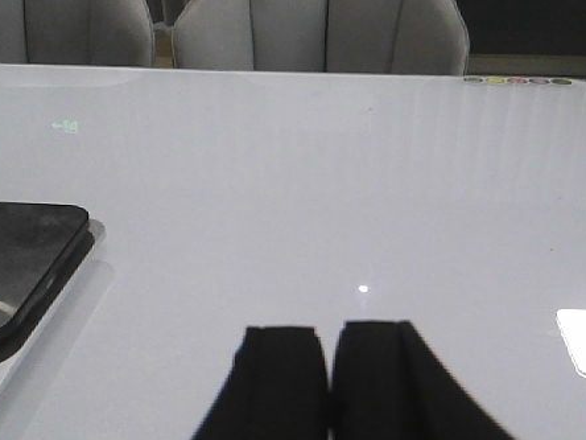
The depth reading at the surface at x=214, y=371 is 37 centimeters.
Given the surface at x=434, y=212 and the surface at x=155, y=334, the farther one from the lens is the surface at x=434, y=212.
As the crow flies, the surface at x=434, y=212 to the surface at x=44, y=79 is 55 centimeters.
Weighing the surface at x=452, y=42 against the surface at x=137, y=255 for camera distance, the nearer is the surface at x=137, y=255.
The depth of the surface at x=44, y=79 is 83 centimeters.
